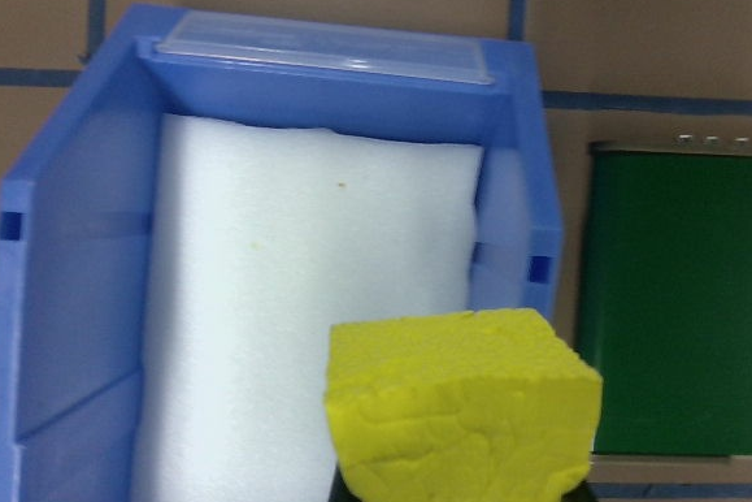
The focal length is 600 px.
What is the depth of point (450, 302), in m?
0.328
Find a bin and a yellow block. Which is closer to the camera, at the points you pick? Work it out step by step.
Bin: pixel (77, 195), depth: about 24.4 cm
Yellow block: pixel (463, 414), depth: about 12.5 cm
Compare the depths: 12.5 < 24.4
Closer to the camera: yellow block
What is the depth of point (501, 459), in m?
0.128
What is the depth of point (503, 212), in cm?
26.9
